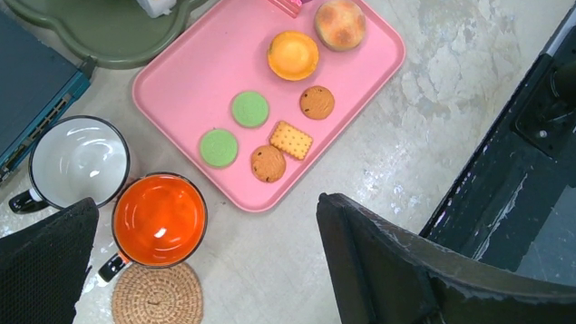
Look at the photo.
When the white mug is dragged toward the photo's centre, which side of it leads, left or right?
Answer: right
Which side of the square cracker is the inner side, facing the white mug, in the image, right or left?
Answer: left
